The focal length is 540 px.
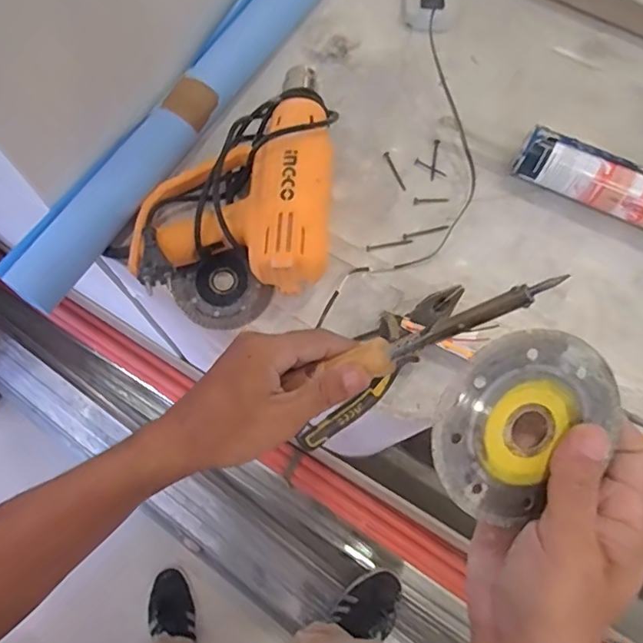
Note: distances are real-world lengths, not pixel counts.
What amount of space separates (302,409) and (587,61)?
541 mm

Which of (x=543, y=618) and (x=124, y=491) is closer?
(x=543, y=618)

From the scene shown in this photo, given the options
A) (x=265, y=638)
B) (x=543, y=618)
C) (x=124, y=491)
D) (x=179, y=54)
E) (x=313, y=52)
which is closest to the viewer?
(x=543, y=618)

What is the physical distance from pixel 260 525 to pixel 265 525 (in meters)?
0.01

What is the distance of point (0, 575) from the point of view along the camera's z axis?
1.067ft

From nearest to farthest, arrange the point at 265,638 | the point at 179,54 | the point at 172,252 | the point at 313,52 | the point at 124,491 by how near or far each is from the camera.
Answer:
the point at 124,491 < the point at 172,252 < the point at 179,54 < the point at 313,52 < the point at 265,638

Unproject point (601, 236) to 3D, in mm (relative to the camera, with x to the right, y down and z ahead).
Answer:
(272, -86, 556)

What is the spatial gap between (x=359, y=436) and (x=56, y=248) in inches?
29.85

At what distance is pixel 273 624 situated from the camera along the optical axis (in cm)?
116.0

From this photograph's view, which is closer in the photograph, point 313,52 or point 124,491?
point 124,491

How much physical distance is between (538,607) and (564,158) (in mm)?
413

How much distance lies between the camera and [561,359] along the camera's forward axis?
27.5cm

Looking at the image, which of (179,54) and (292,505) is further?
(292,505)

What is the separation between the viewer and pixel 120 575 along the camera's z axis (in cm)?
117.6

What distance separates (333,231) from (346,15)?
292 mm

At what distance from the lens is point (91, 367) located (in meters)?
1.26

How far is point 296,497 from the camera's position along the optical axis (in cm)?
120.4

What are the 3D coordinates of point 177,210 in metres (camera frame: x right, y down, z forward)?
(-0.154, -0.119, 0.554)

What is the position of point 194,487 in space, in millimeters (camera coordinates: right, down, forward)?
(-276, 355, 1157)

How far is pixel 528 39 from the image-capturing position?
620 mm

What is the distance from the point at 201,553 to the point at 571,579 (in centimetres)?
104.1

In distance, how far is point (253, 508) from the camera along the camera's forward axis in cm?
121.3

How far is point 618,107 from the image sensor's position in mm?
604
